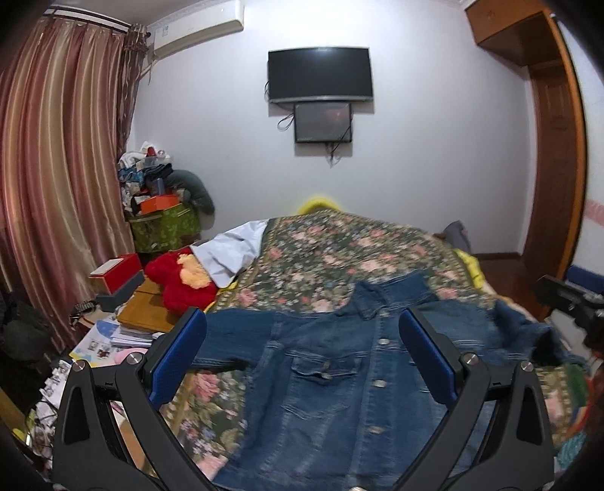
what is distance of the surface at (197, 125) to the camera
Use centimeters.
The surface at (197, 125) appears at a camera distance of 156.0 cm.
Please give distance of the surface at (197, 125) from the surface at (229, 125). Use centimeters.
The surface at (229, 125) lies at a distance from the surface at (197, 125) of about 28.5 cm.
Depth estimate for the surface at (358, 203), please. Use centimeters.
The surface at (358, 203) has a depth from the camera of 170.2 cm.
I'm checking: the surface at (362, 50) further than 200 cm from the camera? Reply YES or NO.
NO
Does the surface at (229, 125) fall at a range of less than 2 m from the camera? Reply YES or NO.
YES
